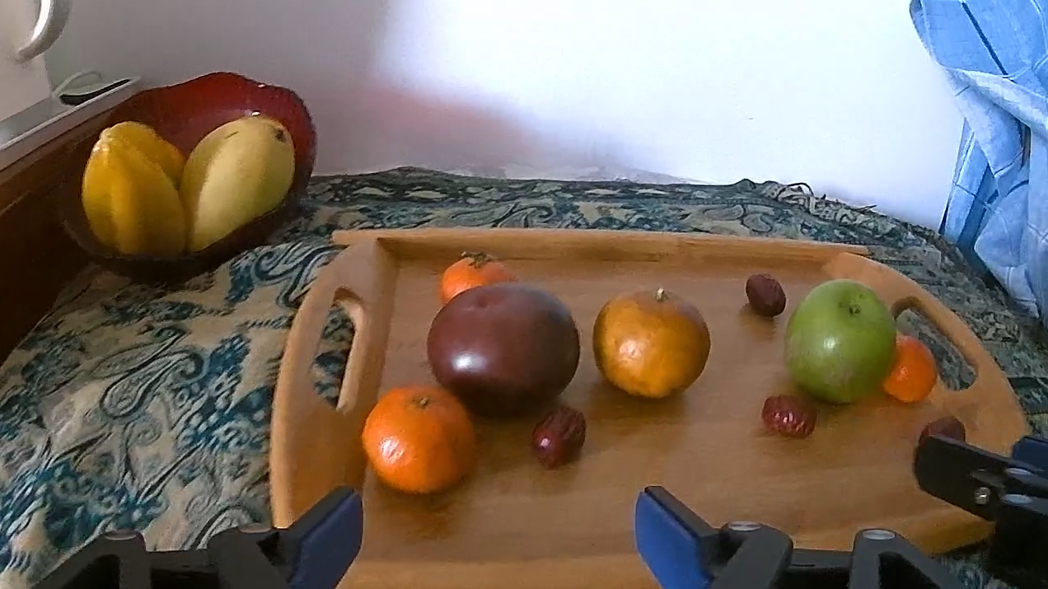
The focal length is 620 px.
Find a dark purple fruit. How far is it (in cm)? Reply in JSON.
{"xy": [503, 343], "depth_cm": 24.9}
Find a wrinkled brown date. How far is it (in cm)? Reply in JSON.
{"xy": [558, 437], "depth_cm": 23.9}
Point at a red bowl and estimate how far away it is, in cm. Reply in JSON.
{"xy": [183, 113], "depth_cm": 46.7}
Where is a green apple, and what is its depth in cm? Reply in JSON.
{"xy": [842, 329], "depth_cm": 25.5}
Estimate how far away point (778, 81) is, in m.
0.599
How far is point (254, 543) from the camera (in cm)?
9.2
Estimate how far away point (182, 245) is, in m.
0.399
